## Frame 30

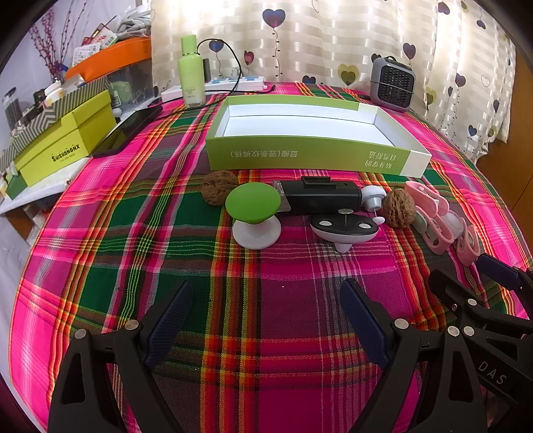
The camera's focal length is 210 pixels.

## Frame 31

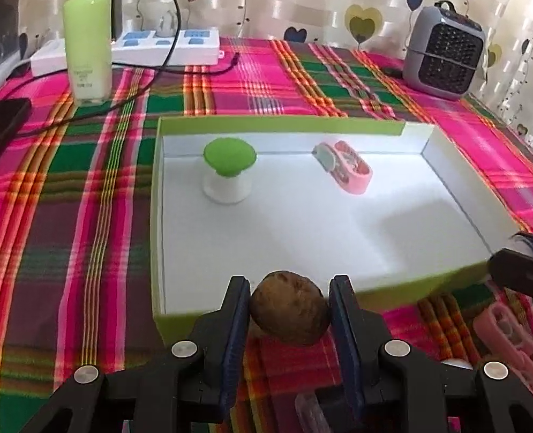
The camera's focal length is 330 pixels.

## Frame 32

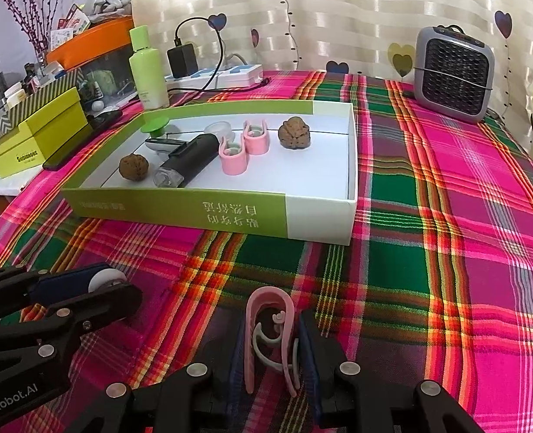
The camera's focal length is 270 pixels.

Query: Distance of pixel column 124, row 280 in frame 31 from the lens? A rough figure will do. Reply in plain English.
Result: 17 centimeters, roughly.
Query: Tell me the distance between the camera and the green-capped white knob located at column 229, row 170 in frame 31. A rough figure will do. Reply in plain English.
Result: 20 centimeters from the camera.
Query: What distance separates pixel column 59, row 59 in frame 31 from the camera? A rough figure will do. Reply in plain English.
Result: I'd estimate 32 centimeters.
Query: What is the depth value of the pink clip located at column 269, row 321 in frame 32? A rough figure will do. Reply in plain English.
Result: It's 12 centimeters away.
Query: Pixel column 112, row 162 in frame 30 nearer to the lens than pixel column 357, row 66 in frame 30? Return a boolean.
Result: True
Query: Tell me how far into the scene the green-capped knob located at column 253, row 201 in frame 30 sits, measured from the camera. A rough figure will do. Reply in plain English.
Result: Around 12 centimeters.
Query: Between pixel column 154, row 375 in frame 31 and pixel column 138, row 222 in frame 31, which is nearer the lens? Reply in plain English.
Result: I'd say pixel column 154, row 375 in frame 31.
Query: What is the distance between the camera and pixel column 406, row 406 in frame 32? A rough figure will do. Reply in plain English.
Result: Somewhere near 5 centimeters.
